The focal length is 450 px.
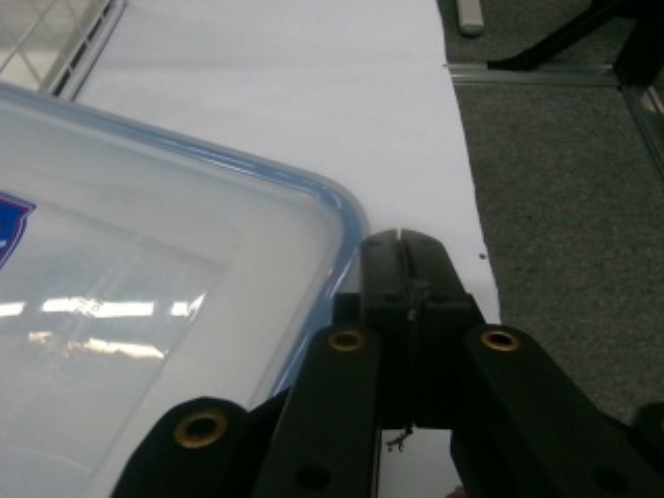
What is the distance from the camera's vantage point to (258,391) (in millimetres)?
161

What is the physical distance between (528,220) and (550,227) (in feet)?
0.166

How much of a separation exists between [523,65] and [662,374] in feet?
2.921

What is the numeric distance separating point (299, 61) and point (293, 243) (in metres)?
0.123

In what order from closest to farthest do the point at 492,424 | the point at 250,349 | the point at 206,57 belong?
1. the point at 492,424
2. the point at 250,349
3. the point at 206,57

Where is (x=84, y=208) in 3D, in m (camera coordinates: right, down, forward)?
(-0.110, -0.018, 0.204)

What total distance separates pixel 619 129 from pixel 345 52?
117.1 cm

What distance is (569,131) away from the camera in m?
1.142

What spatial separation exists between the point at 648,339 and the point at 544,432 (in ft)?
3.251

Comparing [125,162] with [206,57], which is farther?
[206,57]

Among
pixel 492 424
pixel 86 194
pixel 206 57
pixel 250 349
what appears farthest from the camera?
pixel 206 57

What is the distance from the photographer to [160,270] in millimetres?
187

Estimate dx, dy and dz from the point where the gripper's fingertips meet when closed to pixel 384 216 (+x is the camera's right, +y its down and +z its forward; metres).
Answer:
(0.010, -0.023, 0.086)

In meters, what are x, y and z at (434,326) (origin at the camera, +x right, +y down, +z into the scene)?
(0.019, 0.014, 0.081)

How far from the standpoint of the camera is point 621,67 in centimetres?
122.6

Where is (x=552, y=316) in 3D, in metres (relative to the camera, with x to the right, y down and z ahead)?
(0.438, 0.134, 0.871)

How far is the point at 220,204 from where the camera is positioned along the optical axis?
20.3cm

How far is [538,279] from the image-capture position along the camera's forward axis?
0.915 metres

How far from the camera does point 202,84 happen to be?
0.249m

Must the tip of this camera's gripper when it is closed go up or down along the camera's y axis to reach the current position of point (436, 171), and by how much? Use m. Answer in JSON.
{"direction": "up", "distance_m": 0.045}

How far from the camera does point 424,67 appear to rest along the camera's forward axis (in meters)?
0.252

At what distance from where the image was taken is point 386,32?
272 millimetres

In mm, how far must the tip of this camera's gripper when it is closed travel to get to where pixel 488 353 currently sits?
44

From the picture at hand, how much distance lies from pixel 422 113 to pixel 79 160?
16.8 centimetres

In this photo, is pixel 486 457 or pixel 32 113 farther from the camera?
pixel 32 113

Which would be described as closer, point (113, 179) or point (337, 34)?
point (113, 179)

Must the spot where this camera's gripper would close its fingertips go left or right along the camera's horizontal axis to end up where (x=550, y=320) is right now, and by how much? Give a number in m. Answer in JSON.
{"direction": "right", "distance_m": 0.417}
